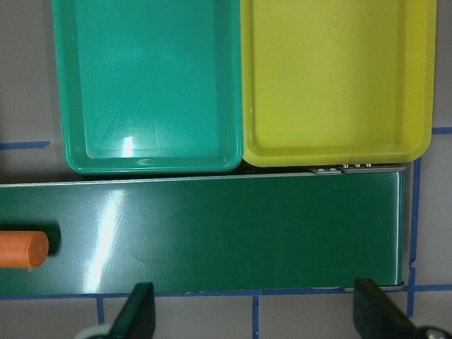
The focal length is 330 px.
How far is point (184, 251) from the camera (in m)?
0.433
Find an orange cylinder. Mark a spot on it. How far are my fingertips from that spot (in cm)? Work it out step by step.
Where the fingertips would meet: pixel (251, 287), depth: about 16.0 cm
Orange cylinder: pixel (24, 248), depth: about 40.5 cm
Forward = object depth - fingertip depth = 40.5 - 16.0 = 24.5 cm
Right of the fingertips: about -26.3 cm
Down from the fingertips: about 4.1 cm
Total distance = sqrt(forward^2 + right^2 + down^2) = sqrt(24.5^2 + (-26.3)^2 + 4.1^2) = 36.2 cm
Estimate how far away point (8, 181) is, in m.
0.496
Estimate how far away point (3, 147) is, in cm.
48.9
